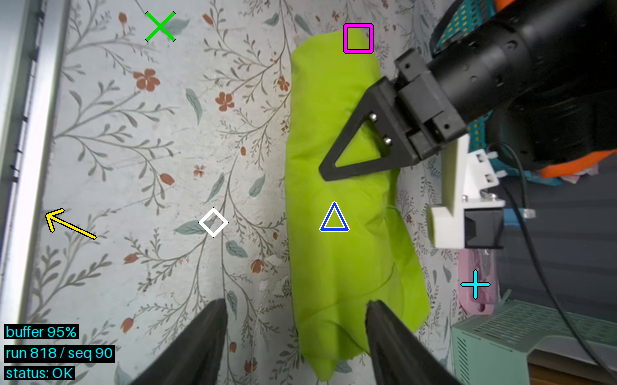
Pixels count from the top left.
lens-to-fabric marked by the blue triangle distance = 185 mm.
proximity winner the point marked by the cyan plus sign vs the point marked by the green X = The point marked by the green X.
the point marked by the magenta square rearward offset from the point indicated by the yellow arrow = 61 mm.
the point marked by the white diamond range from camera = 201 mm.
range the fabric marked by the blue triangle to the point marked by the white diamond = 111 mm.
